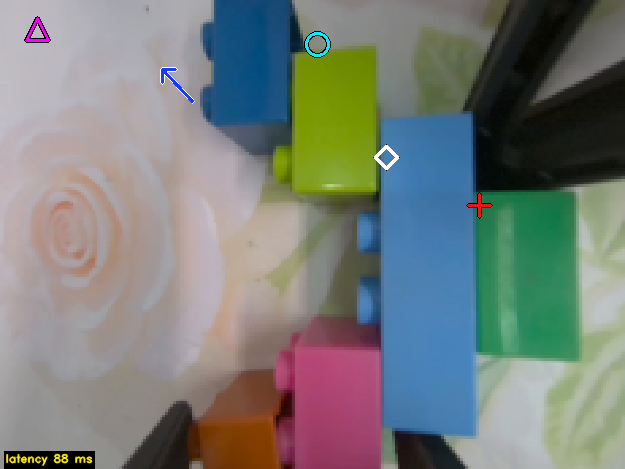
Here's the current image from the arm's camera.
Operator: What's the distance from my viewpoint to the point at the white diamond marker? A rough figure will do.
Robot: 8 centimetres.
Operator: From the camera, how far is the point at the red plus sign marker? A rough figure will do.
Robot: 8 centimetres.
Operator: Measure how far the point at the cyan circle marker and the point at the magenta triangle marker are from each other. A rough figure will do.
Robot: 11 centimetres.
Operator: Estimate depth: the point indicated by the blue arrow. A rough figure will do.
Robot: 12 centimetres.
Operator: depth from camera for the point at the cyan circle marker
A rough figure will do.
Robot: 12 centimetres.
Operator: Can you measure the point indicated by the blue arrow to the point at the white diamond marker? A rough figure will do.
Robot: 9 centimetres.
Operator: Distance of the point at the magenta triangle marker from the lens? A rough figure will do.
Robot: 13 centimetres.
